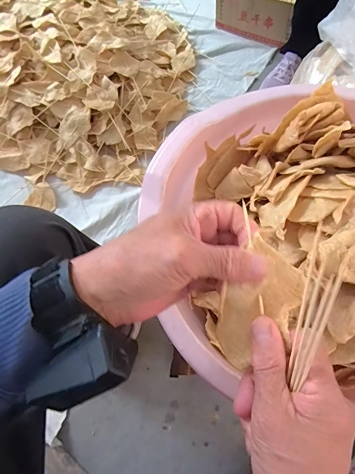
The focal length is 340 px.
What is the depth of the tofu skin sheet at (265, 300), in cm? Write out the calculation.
Opposite edges: (273, 248), (239, 370)
Real span ≈ 9.3 cm
Apparent span = √((273 − 239)² + (370 − 248)²) = 127 px
Distance = focal length × real span / apparent span = 340 × 9.3 / 127 = 24.9 cm
